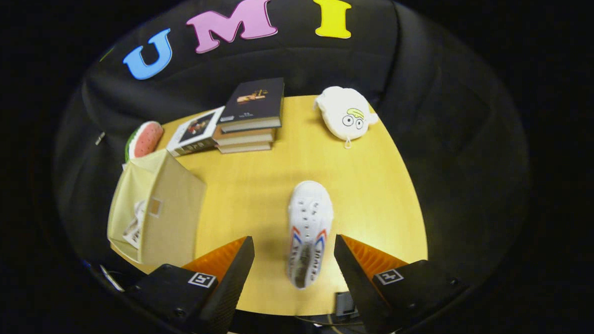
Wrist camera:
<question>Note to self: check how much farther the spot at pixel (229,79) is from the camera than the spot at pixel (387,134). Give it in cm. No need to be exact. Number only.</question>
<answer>14</answer>
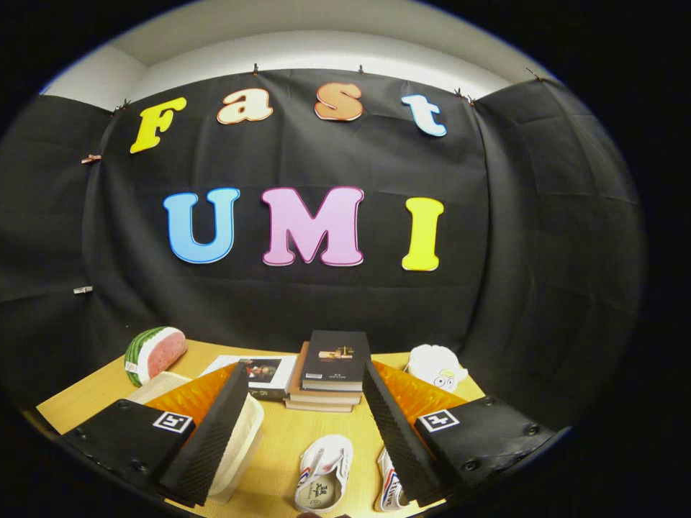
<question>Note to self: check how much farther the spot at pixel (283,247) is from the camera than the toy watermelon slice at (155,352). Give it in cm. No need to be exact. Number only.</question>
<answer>35</answer>
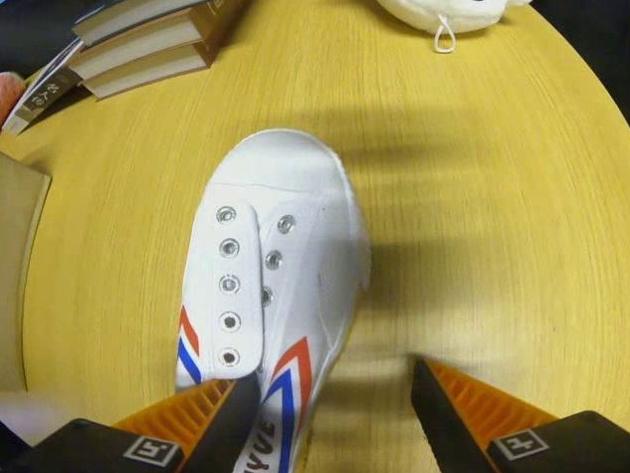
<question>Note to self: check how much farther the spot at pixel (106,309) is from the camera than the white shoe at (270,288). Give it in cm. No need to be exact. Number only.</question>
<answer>8</answer>
